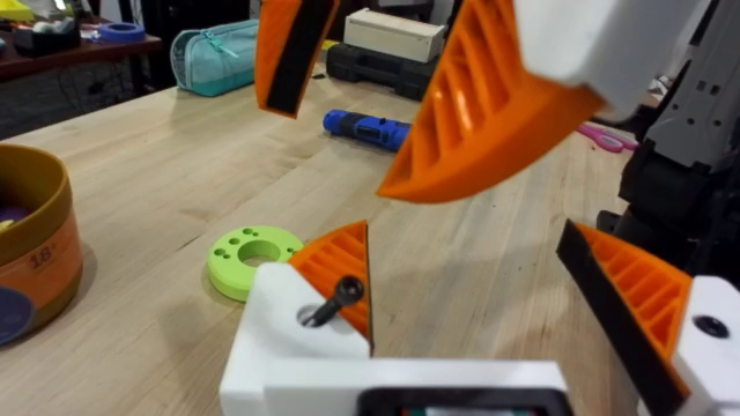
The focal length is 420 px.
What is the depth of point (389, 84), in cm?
84.0
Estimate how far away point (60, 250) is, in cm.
28.0
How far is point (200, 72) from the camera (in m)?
0.653
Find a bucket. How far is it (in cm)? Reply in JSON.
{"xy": [34, 250], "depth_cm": 25.8}
